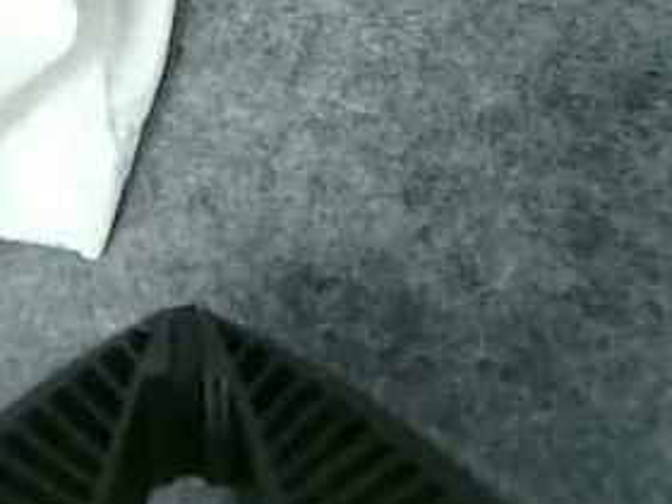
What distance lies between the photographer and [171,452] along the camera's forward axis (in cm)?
11.8

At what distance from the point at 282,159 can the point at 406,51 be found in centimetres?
2.6

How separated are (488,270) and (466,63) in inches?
1.26

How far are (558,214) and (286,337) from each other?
0.044 m

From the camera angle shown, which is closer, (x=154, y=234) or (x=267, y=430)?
(x=267, y=430)

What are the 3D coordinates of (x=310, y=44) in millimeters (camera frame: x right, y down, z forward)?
(-4, -32, 165)

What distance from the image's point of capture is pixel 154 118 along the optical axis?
0.160 meters

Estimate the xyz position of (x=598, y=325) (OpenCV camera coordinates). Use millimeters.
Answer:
(37, 10, 159)

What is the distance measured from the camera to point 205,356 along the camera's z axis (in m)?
0.119

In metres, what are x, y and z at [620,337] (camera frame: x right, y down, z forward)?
(0.040, 0.012, 0.159)

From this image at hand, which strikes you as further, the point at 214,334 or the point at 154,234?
the point at 154,234

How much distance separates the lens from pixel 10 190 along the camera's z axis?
153 mm

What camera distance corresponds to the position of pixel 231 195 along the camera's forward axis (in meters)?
0.159

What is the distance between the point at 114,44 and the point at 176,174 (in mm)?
21

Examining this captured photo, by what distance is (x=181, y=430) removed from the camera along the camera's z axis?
0.118m

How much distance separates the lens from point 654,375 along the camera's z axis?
0.158 m

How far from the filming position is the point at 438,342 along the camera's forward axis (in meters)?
0.157

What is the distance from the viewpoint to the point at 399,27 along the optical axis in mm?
166

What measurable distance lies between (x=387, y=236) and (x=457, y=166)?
15mm

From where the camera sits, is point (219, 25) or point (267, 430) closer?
point (267, 430)

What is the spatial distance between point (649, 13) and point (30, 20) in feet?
0.309
